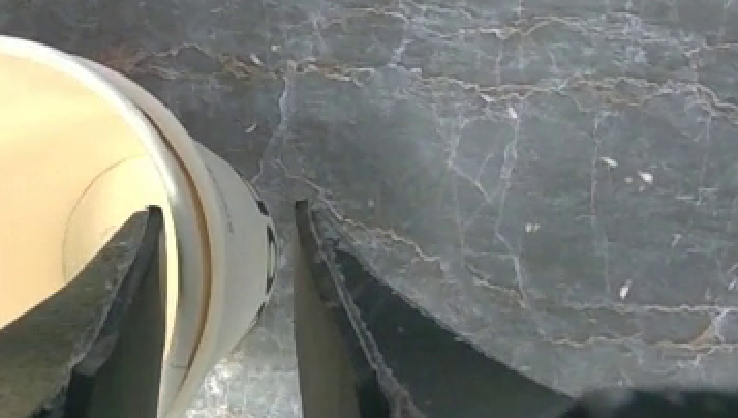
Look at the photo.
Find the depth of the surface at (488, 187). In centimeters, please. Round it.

27 cm

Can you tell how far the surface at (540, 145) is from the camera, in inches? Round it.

11 in

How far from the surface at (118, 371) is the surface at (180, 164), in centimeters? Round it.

7 cm

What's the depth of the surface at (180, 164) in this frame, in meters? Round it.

0.16 m

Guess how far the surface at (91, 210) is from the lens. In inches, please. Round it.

10 in

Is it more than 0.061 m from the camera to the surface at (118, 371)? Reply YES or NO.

YES

